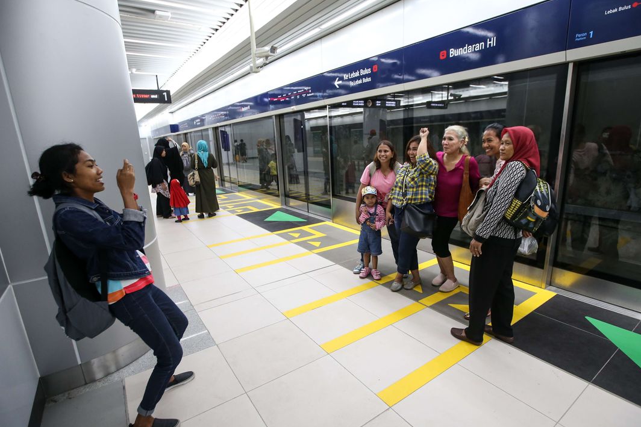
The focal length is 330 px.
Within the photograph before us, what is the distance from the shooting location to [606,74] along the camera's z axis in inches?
120

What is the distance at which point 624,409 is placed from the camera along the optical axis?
2011mm

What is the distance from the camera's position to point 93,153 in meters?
2.48

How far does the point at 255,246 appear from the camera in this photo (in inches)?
225

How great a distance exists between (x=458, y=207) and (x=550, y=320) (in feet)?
4.40

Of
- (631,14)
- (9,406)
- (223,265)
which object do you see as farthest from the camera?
(223,265)

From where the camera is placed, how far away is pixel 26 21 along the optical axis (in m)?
2.19

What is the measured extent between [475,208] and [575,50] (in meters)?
1.96

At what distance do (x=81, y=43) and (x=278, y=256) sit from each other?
3.42 meters

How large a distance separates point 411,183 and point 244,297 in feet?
7.25

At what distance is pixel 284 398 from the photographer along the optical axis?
2.25m

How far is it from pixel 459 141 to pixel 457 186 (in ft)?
1.48

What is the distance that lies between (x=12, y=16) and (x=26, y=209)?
119 centimetres

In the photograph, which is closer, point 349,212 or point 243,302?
point 243,302

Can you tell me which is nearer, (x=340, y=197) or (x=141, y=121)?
(x=340, y=197)

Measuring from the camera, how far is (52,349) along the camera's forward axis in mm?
2409

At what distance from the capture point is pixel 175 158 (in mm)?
7635

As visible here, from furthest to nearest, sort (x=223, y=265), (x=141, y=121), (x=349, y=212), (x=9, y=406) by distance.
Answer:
(x=141, y=121), (x=349, y=212), (x=223, y=265), (x=9, y=406)

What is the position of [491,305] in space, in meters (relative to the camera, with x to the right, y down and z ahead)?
(1.44, 0.78, 2.73)

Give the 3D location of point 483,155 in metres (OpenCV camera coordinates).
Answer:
(2.05, -0.73, 4.13)

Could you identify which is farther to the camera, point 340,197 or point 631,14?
point 340,197

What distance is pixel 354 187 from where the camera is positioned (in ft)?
21.9

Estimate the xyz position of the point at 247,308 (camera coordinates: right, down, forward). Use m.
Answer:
(-0.76, 1.00, 3.53)
